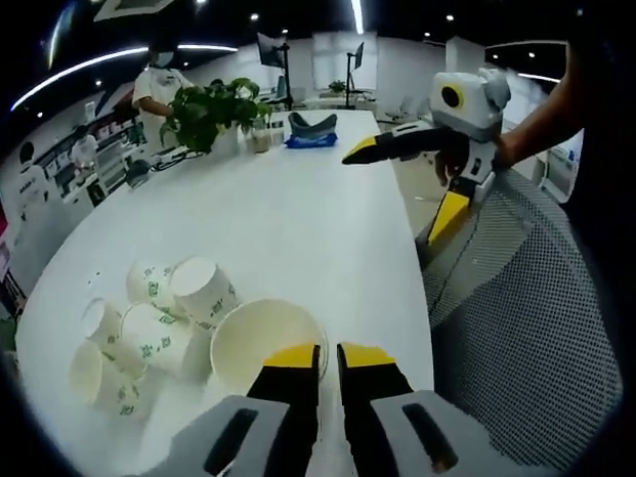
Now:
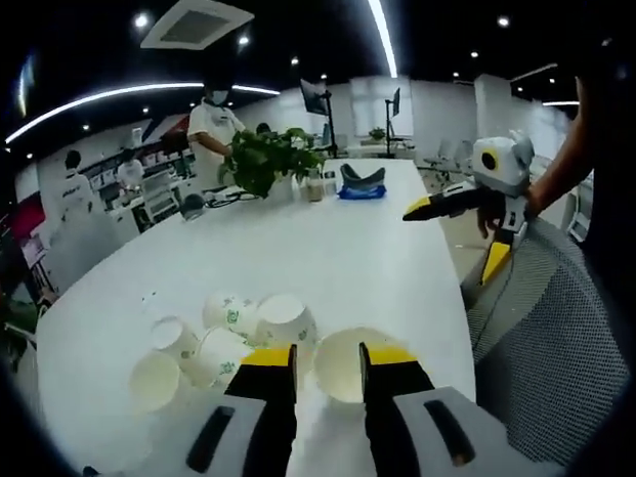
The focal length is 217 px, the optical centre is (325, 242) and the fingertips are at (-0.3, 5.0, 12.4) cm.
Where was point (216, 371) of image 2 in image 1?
[138, 354]
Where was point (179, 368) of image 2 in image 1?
[102, 355]
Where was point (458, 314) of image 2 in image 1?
[412, 276]
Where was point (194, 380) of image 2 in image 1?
[122, 366]
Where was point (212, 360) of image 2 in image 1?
[133, 343]
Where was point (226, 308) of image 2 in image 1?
[147, 280]
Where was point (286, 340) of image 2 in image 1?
[201, 313]
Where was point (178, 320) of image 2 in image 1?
[103, 302]
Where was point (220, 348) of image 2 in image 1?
[140, 328]
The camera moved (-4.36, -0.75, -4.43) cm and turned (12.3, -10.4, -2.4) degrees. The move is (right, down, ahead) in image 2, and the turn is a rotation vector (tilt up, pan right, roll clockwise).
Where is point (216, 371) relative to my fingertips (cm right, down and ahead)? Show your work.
Match in image 1: (138, 354)
Lens distortion: too large to triangulate
Estimated depth ≈ 17.7 cm
Right of the camera ≈ -11.5 cm
Down from the camera ≈ 13.6 cm
From the fingertips = (right, down, depth) - fingertips = (-11.5, 13.6, 17.7) - (-0.3, 5.0, 12.4) = (-11.2, 8.6, 5.3) cm
Is that point where the fingertips would close? no
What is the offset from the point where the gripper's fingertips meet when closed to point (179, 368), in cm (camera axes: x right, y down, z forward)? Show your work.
Match in image 1: (102, 355)
Lens distortion: too large to triangulate
Estimated depth ≈ 14.5 cm
Right of the camera ≈ -14.0 cm
Down from the camera ≈ 12.1 cm
From the fingertips = (right, down, depth) - fingertips = (-14.0, 12.1, 14.5) - (-0.3, 5.0, 12.4) = (-13.7, 7.1, 2.1) cm
Is that point where the fingertips would close? no
